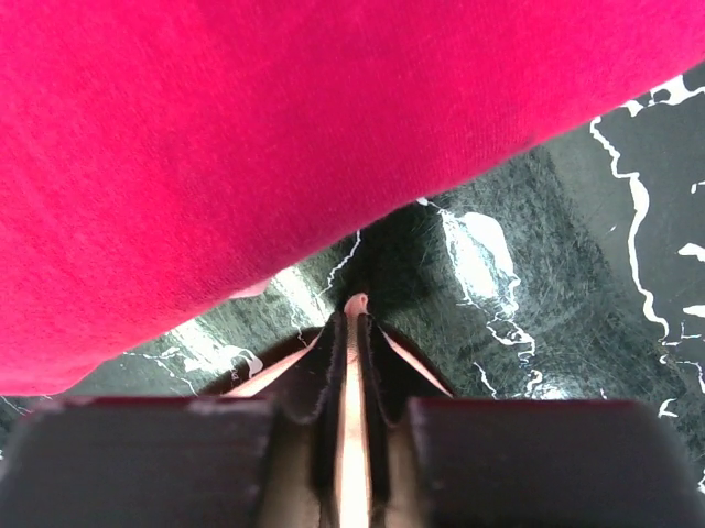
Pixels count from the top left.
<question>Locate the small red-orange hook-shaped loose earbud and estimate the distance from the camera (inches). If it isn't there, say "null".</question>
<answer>null</answer>
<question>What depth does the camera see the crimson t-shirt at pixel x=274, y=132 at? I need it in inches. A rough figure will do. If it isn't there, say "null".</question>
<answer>2in</answer>
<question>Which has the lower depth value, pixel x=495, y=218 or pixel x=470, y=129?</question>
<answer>pixel x=470, y=129</answer>
